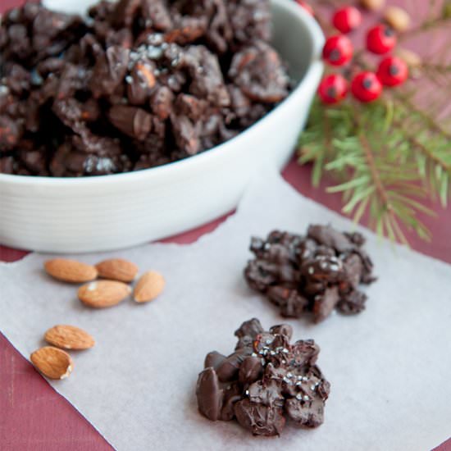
check: width of the pile of chocolate clusters at pixel x=265, y=382 < 7 centimetres? -> Yep.
check: width of the berry cluster at pixel x=344, y=56 < 10 centimetres? -> Yep.
Estimate the red berry at pixel x=338, y=50's real width, not how big it looks in the image. (Unit: centimetres) -> 1.6 centimetres.
From end to end, how long is the whole almond at pixel x=70, y=271 (centimetres)? -> 2.4 centimetres.
Kindly provide the distance between the pile of chocolate clusters at pixel x=265, y=382 and the whole almond at pixel x=70, y=271. (Unit: centimetres) -> 11.2 centimetres.
